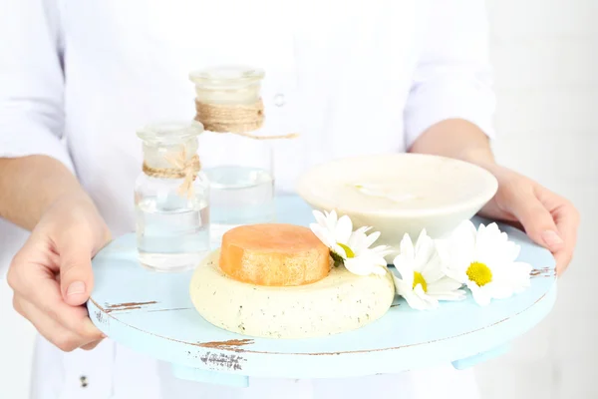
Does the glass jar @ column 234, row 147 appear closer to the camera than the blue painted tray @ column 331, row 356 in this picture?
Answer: no
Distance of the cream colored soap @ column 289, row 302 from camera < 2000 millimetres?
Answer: yes
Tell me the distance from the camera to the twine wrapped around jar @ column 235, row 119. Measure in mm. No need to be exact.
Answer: It's 1042 millimetres away.
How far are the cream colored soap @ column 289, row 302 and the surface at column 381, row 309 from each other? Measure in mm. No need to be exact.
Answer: About 70 millimetres, straight-line.
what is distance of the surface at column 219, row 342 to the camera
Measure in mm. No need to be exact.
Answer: Estimated at 899 millimetres.
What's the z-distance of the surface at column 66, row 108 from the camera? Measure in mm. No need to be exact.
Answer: Around 1252 millimetres.
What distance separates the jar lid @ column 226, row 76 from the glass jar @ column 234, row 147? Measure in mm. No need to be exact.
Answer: It's about 119 millimetres.
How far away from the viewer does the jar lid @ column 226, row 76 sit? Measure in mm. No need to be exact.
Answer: Depth: 1047 millimetres.
